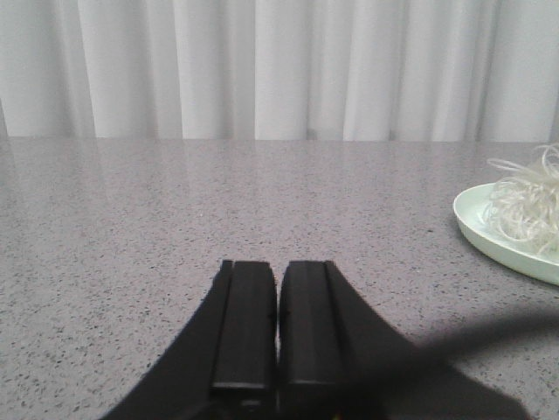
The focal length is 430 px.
depth from camera for point (140, 50)
A. 70.6 cm B. 153.4 cm C. 724.5 cm D. 333.3 cm
A
How far is point (238, 206) from point (127, 59)?
A. 4.6 cm B. 19.6 cm C. 9.4 cm D. 40.6 cm
D
Going by depth from the camera, is point (216, 181) the nearer one relative to point (182, 80)?
A. Yes B. No
A
what depth is point (238, 206) at
A. 20.4 cm B. 96.4 cm C. 44.3 cm
C
